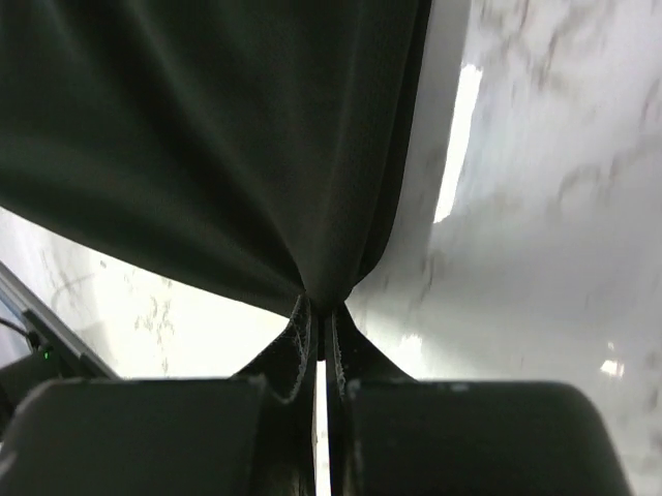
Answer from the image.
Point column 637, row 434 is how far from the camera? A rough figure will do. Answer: Approx. 11 cm
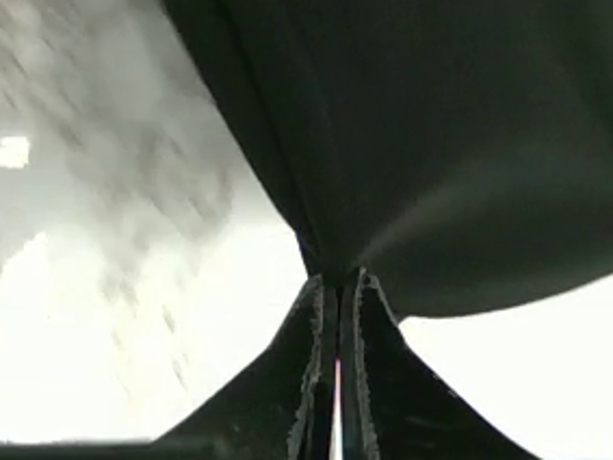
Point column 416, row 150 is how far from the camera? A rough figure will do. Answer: Approx. 22 cm
